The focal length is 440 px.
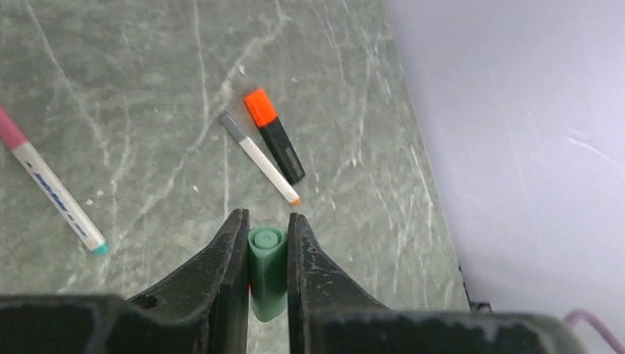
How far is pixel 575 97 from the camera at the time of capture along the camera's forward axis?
0.623m

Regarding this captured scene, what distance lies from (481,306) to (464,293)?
7.9 centimetres

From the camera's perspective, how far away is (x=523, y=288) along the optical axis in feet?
2.423

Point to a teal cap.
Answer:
(266,273)

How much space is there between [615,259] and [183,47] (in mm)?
647

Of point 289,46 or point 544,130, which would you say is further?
point 544,130

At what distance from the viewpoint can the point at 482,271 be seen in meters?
0.777

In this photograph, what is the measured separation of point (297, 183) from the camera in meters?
0.472

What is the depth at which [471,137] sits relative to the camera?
729mm

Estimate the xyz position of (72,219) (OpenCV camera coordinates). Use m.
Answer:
(-0.170, 0.030, 0.303)

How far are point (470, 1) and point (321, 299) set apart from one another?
2.320ft

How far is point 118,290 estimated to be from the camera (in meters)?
0.324

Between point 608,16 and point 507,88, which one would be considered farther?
point 507,88

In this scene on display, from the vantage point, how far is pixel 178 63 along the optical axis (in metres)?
0.396

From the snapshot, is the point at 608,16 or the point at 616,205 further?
the point at 616,205

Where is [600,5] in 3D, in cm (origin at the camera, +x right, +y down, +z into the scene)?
(37.3, -22.3, 58.1)

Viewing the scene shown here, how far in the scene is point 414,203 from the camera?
662mm

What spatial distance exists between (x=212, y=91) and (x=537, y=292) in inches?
24.15
